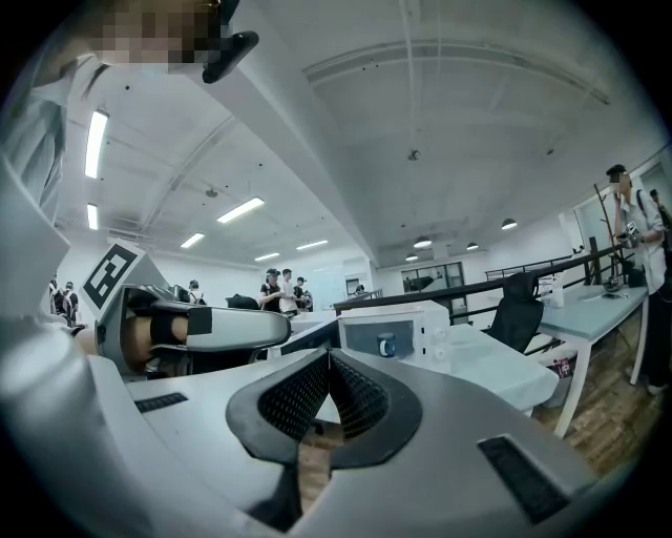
Between the microwave seen at x=398, y=334 and the spot at x=219, y=156, the one closer to the camera is the microwave seen at x=398, y=334.
Looking at the spot at x=317, y=262 and the spot at x=383, y=190, the camera sits closer to the spot at x=383, y=190.
The distance separating the spot at x=383, y=190 and the microwave seen at x=398, y=334 is roughly 12.9 ft.
The range from the camera to the spot at x=306, y=322 is 6.7 ft.
From where the picture was taken, the spot at x=281, y=172 is about 9.3 ft away.
Taking depth into account, the spot at x=306, y=322 and the spot at x=281, y=172 are 9.3 ft apart.
The photo places the spot at x=438, y=215 at a depth of 15.8 ft.
The depth of the spot at x=402, y=275 is 22.3 ft.
